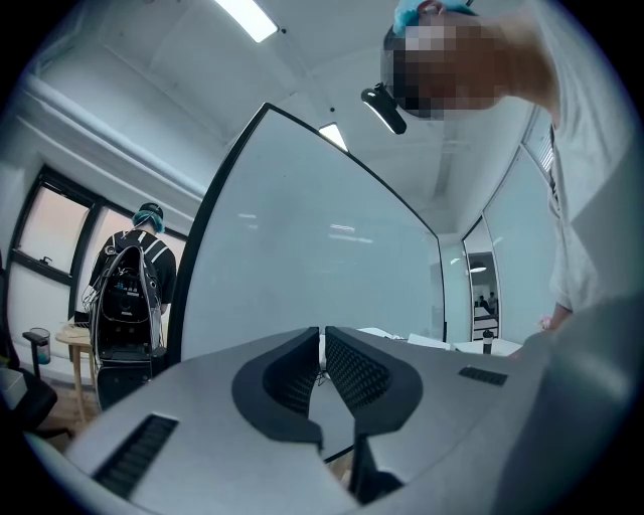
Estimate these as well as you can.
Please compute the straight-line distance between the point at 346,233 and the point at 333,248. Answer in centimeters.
6.2
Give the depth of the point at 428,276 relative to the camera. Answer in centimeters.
67.7
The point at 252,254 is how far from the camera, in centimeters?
22.9
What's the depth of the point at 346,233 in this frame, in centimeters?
36.7
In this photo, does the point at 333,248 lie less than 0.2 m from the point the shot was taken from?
no
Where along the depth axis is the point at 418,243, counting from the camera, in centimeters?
65.0
